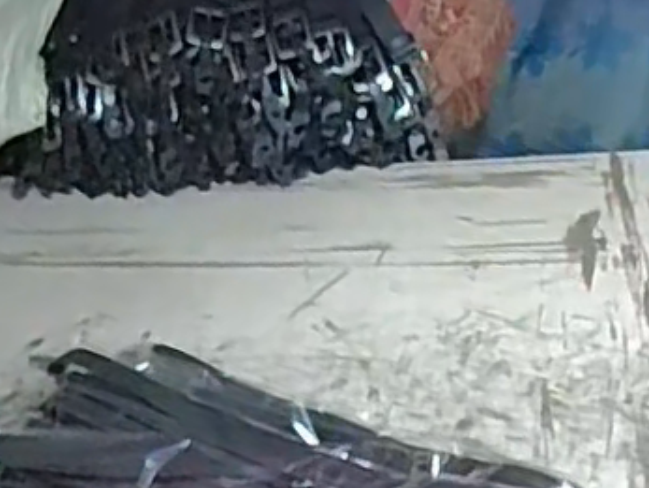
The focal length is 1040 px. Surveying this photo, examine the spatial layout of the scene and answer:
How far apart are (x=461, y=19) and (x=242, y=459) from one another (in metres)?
0.959

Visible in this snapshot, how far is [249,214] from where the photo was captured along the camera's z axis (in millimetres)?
1183

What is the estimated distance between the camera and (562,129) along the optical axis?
2530 millimetres

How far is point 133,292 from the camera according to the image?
1.014 metres

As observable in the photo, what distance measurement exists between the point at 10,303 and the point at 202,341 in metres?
0.213

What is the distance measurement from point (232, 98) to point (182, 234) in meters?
0.172

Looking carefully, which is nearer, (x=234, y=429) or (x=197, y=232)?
(x=234, y=429)

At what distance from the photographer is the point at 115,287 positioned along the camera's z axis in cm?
102.3

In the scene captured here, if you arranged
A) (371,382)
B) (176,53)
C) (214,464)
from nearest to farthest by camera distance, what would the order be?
(214,464) < (371,382) < (176,53)

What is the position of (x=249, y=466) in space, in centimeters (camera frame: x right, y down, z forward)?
(-5.2, 15.3, 71.1)

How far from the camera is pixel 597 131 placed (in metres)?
2.510

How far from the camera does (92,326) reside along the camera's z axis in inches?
38.12

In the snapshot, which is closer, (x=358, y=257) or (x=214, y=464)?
(x=214, y=464)

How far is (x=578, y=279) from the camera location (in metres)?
0.963

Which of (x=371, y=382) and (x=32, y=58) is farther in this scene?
(x=32, y=58)

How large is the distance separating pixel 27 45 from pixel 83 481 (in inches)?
25.21

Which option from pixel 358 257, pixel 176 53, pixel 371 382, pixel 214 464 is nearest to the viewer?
pixel 214 464

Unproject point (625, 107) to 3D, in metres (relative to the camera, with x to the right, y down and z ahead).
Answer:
(0.703, -0.318, 2.465)

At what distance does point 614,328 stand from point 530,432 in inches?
6.42

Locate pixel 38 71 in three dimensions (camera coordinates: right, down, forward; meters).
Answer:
(-0.326, -0.196, 1.191)

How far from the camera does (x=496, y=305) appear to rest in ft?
3.079

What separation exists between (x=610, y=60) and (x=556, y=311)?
164.8 cm

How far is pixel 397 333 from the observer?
913 millimetres
